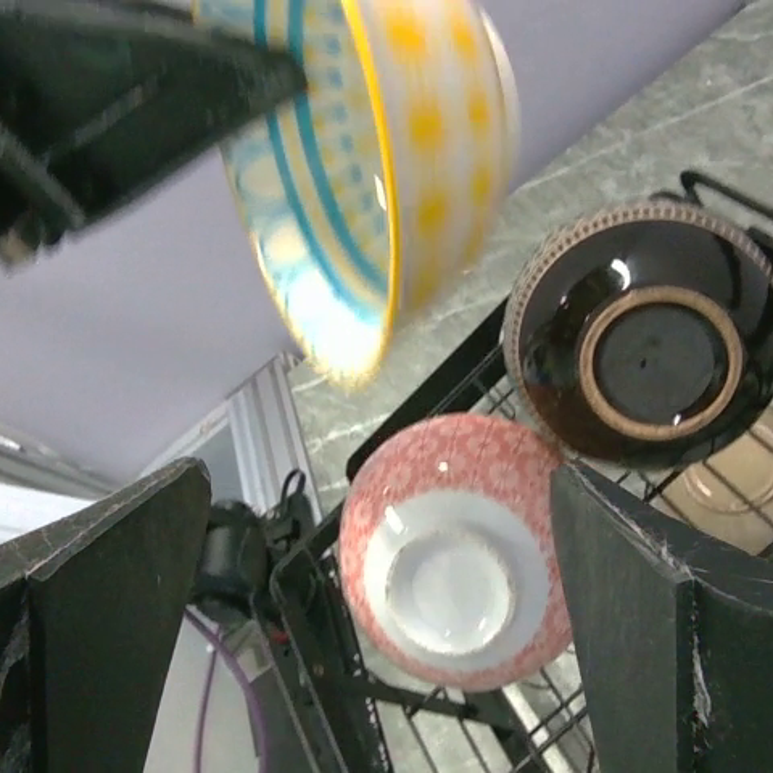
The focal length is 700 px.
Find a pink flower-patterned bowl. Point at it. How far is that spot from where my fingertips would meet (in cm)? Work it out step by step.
Where the fingertips would meet: at (378, 471), depth ≈ 14.9 cm
Pink flower-patterned bowl: at (451, 586), depth ≈ 25.2 cm
Ahead = object depth − fingertip depth = 25.2 − 14.9 = 10.3 cm
Right of the fingertips ≈ 2.2 cm
Down from the fingertips ≈ 5.5 cm
Straight-line distance = √(ahead² + right² + down²) = √(10.3² + 2.2² + 5.5²) = 11.9 cm
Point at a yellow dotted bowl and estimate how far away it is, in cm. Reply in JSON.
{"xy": [434, 89], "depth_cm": 13.5}
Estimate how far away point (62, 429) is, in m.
0.813
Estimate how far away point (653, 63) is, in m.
0.697
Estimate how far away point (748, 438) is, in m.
0.400
